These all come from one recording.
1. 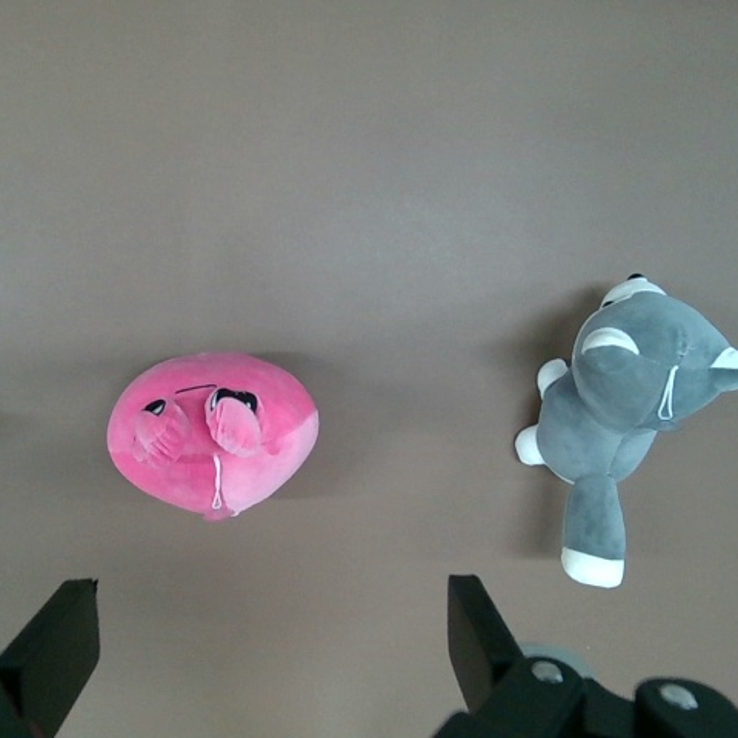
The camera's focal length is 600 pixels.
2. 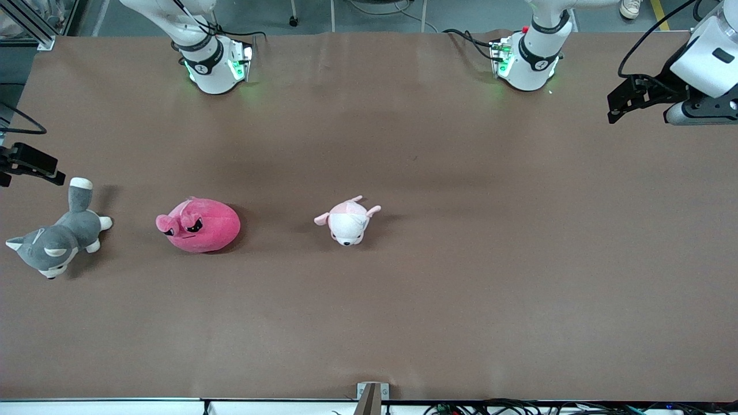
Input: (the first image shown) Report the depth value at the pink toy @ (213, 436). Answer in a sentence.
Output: The pink toy @ (213, 436) lies at roughly 0.442 m from the camera.
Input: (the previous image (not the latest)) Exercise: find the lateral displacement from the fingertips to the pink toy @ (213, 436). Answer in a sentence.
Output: The sideways correction needed to align the end effector with the pink toy @ (213, 436) is 0.061 m to the left.
